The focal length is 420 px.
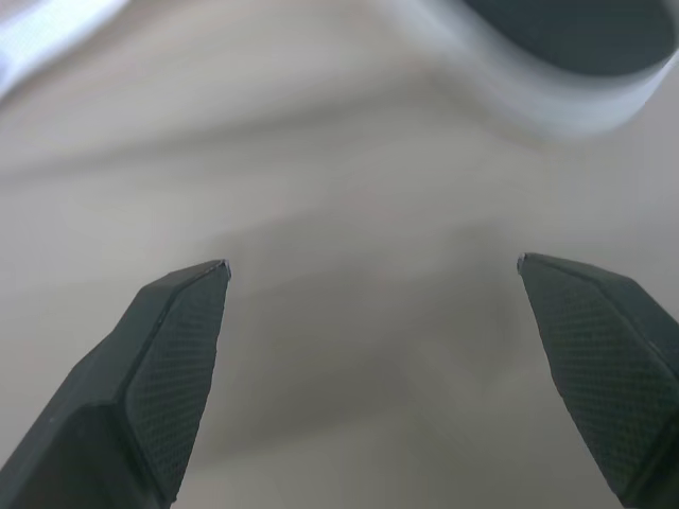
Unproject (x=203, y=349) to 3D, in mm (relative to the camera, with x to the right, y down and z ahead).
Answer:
(-27, 19, 82)

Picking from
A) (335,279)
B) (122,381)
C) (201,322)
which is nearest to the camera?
(122,381)

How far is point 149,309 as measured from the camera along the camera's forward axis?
0.227ft

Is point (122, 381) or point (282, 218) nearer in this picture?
point (122, 381)

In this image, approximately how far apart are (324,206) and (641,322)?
0.082 meters

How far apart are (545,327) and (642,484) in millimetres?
34

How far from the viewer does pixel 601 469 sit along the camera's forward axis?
0.071 metres

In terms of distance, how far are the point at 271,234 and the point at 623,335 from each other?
84 mm

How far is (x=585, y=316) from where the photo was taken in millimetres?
75

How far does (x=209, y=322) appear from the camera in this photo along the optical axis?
8.5 centimetres

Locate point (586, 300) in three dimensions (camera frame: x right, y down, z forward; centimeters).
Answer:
(4.4, 0.9, 7.4)

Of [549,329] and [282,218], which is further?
[282,218]

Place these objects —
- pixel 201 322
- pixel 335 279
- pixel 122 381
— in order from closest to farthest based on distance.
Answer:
1. pixel 122 381
2. pixel 201 322
3. pixel 335 279

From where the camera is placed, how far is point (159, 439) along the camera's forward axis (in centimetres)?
6.4

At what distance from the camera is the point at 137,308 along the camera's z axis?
69 mm

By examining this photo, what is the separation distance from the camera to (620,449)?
2.64 inches

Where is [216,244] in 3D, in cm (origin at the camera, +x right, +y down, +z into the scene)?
(-3.4, -0.2, 11.3)

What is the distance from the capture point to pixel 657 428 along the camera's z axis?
0.194 ft

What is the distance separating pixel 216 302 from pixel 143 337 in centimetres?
2.8

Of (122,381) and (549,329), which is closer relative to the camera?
(122,381)

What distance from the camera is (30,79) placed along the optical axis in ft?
0.460

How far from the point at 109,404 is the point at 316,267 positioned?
65 millimetres
